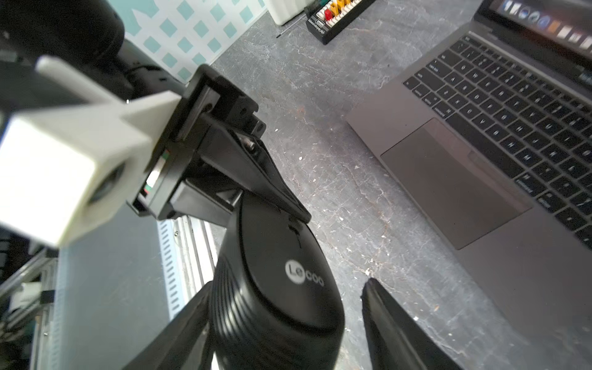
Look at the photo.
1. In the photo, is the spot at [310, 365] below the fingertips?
yes
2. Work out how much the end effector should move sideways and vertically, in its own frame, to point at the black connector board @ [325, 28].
2.5 inches to the right, 6.0 inches up
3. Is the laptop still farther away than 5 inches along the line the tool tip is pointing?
yes
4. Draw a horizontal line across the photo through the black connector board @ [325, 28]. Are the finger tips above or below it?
below
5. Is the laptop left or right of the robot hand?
right
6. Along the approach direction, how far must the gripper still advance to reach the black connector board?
about 16.2 inches
